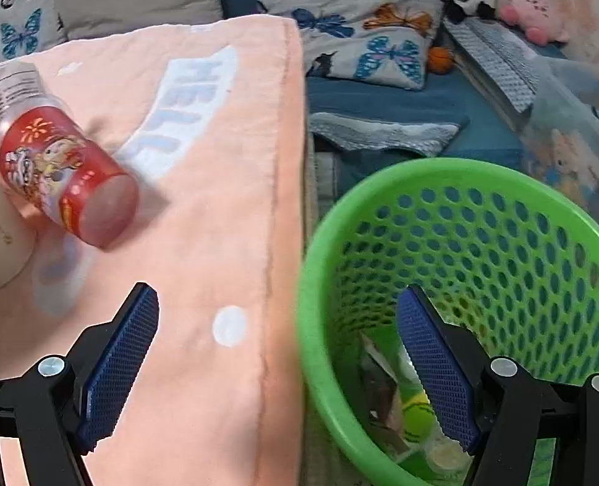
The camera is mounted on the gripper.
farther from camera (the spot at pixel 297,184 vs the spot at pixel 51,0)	the spot at pixel 51,0
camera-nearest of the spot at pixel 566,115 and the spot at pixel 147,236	the spot at pixel 147,236
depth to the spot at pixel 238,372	19.1 cm
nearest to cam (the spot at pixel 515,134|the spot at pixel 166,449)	the spot at pixel 166,449
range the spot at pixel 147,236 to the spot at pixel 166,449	14.6 cm
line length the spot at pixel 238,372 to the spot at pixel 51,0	146.9 cm
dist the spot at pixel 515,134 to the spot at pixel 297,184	82.0 cm
